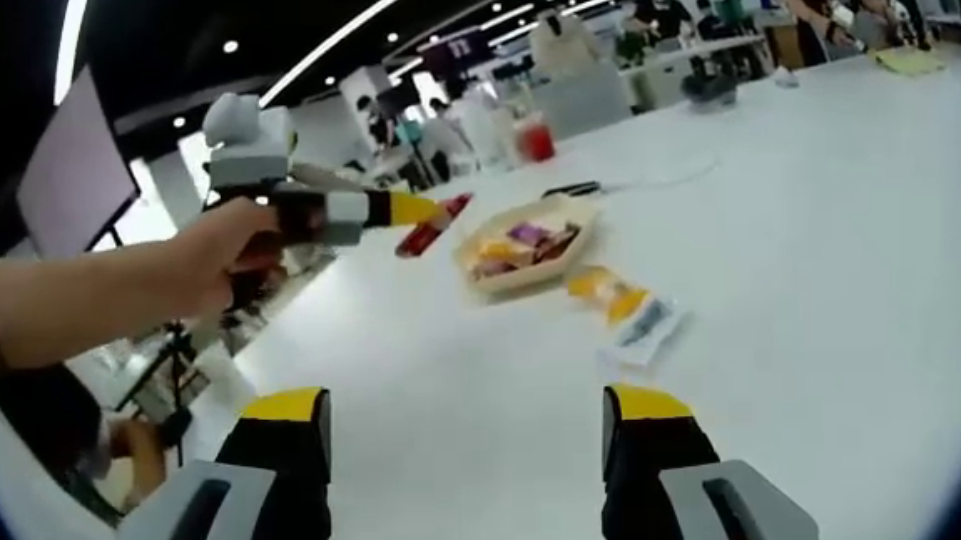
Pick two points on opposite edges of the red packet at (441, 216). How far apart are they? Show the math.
Physical size ~ 7.8 cm
Edges: (403, 256), (464, 194)
Apparent size = sqrt((464 - 403)**2 + (256 - 194)**2) = 87 px
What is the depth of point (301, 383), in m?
0.416
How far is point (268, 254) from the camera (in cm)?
23.5
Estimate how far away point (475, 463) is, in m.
0.216
